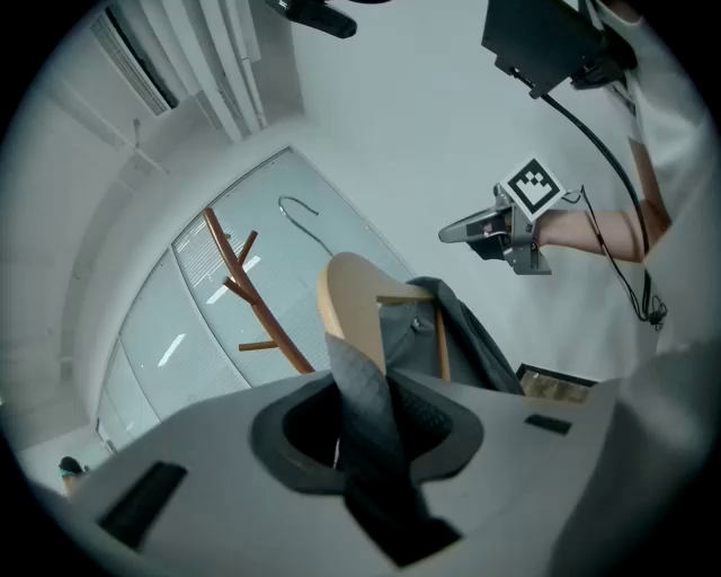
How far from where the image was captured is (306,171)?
0.848 metres

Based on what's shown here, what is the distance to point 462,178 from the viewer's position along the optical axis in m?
0.664

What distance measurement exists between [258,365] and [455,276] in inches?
41.83

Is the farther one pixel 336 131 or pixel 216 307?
pixel 336 131

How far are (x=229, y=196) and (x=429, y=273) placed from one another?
3.939 feet

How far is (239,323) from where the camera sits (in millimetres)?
723

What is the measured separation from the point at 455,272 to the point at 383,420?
0.842 metres

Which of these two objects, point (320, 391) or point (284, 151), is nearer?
point (320, 391)

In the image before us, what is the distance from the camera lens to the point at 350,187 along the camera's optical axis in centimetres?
85.2

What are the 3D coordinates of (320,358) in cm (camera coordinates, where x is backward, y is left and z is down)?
(-76.2, 19.3, 34.0)

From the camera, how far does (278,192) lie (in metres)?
0.813

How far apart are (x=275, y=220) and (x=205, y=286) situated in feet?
1.693

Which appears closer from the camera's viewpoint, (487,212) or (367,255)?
(487,212)

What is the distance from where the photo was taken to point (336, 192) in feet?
2.804

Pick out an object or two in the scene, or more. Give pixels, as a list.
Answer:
- hanger [355, 298]

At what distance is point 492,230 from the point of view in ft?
0.646

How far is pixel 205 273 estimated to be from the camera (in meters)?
0.717

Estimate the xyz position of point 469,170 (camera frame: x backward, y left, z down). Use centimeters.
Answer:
(-64.2, -52.1, -56.5)
